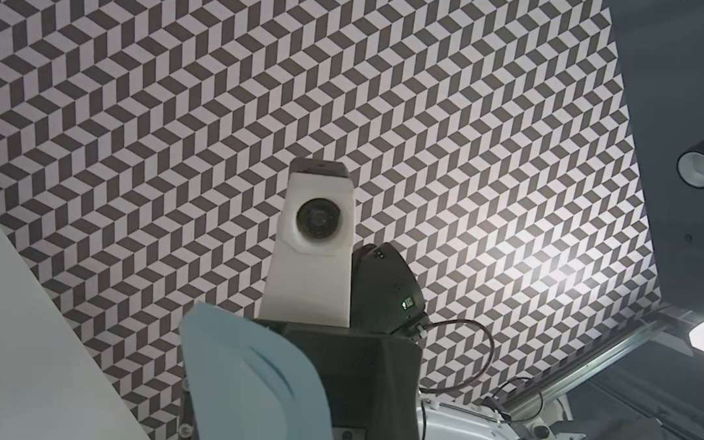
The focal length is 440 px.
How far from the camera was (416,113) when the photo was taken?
2.420 ft

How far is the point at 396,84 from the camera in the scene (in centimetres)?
72.0

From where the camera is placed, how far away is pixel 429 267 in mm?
794

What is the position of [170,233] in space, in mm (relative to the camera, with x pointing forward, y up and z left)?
(650, -23, 283)

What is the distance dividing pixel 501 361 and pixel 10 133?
916mm

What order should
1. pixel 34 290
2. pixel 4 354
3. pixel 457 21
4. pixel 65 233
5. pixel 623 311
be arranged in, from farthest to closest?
pixel 623 311, pixel 457 21, pixel 65 233, pixel 34 290, pixel 4 354

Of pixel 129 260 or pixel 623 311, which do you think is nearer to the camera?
pixel 129 260

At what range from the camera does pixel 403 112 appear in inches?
28.78

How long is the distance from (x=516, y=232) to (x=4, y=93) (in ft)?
2.744

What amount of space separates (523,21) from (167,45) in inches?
21.79

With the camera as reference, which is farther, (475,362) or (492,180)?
(475,362)

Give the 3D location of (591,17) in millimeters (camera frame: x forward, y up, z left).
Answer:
(806, 306, -384)

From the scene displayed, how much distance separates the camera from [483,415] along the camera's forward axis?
442 millimetres

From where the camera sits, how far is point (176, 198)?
0.644 metres

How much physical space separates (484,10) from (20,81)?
2.254 feet

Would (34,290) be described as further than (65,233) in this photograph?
No

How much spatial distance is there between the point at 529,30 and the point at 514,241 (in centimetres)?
32.8

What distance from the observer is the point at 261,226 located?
0.692 metres

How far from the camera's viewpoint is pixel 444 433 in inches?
15.99

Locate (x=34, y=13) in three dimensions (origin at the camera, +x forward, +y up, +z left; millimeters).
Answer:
(550, 252, 418)

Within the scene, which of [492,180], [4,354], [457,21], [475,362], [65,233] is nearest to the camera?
[4,354]

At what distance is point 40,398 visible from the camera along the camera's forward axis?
1.384 ft

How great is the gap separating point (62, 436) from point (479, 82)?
29.71 inches
